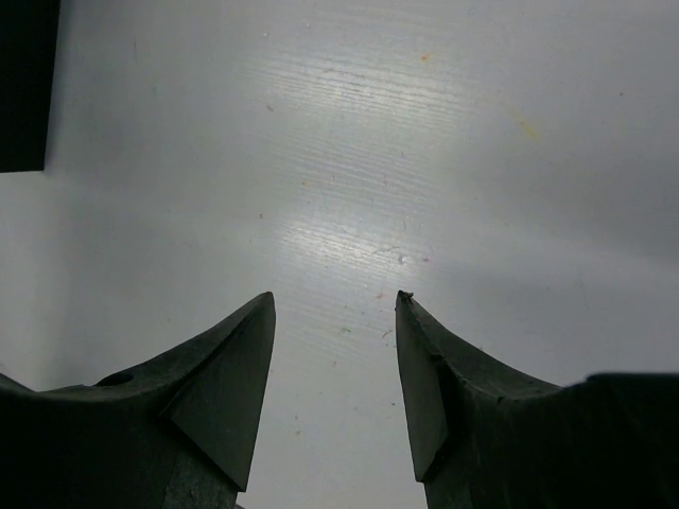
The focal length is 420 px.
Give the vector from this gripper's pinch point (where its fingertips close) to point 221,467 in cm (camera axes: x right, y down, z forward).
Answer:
(-2.2, 2.8, -6.0)

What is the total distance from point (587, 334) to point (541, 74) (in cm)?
14.7

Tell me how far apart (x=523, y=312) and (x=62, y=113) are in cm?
40.2

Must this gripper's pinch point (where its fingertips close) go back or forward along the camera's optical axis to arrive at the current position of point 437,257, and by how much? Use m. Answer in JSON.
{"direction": "forward", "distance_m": 0.112}

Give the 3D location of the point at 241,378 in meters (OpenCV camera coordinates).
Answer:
(-0.027, 0.031, 0.104)

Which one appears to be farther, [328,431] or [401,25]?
[328,431]

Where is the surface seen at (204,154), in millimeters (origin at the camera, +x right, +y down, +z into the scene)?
(-108, -74, 311)

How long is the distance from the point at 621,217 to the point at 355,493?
0.906 ft

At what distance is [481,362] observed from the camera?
85 millimetres

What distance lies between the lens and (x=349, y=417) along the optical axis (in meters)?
0.316

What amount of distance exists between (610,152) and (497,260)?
0.081 meters

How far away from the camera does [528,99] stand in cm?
22.3

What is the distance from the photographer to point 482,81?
0.753 feet

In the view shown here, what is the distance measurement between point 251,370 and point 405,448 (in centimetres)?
22.8

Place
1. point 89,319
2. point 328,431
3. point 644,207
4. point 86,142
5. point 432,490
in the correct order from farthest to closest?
1. point 89,319
2. point 86,142
3. point 328,431
4. point 644,207
5. point 432,490

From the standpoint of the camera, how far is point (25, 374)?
477 mm

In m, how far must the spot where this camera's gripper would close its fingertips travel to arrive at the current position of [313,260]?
0.149

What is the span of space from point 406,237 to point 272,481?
25.6 centimetres

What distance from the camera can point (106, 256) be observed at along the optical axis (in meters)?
0.378

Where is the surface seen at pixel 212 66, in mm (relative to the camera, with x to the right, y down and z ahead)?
(-95, -131, 292)

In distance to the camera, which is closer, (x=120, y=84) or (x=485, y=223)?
(x=485, y=223)

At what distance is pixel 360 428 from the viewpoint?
31.5cm

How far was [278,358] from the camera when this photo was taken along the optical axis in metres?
0.329

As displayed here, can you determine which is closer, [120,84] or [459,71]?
[459,71]

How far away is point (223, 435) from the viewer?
0.295 ft

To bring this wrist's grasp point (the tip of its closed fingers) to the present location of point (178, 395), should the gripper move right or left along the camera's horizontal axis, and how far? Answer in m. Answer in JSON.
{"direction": "left", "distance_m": 0.023}

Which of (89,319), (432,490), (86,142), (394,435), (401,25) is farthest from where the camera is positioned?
(89,319)
